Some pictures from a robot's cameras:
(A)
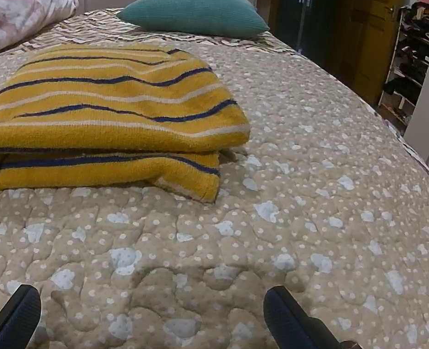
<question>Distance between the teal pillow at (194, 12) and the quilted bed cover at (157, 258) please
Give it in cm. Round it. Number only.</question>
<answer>74</answer>
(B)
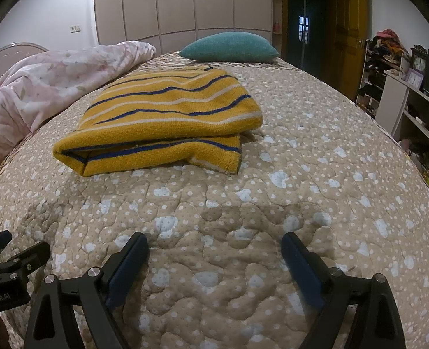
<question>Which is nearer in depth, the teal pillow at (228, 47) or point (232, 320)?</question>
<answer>point (232, 320)</answer>
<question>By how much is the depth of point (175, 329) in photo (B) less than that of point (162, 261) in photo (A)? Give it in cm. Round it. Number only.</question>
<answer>8</answer>
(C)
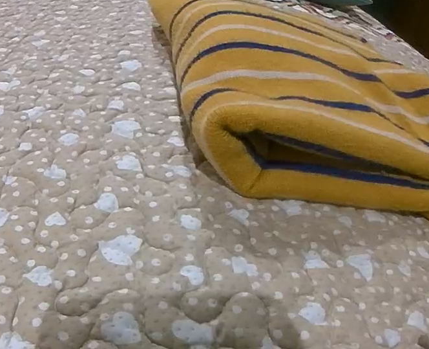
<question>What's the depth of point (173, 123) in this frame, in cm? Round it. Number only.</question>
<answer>24</answer>
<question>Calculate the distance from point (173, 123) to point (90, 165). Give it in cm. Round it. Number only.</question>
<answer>7</answer>
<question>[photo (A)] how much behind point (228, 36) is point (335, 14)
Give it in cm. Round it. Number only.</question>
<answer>188</answer>
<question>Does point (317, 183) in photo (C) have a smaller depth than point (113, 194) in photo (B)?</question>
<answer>no</answer>
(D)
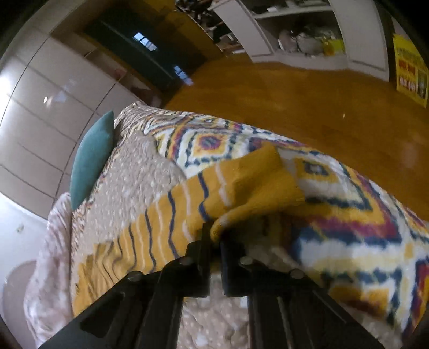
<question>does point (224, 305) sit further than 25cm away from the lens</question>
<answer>no</answer>
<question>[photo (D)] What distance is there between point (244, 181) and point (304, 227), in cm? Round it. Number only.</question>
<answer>6</answer>
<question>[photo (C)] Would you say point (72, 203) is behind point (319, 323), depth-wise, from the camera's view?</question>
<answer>yes</answer>
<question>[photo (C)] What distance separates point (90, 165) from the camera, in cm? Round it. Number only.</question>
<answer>20</answer>
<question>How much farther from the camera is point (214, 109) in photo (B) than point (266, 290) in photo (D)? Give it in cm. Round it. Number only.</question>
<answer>11</answer>
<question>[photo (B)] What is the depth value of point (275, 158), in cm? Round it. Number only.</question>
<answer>16</answer>
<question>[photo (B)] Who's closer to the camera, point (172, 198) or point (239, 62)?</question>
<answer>point (172, 198)</answer>
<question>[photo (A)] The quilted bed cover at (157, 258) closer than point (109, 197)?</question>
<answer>yes</answer>
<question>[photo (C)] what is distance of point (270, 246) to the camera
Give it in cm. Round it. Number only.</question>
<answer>18</answer>
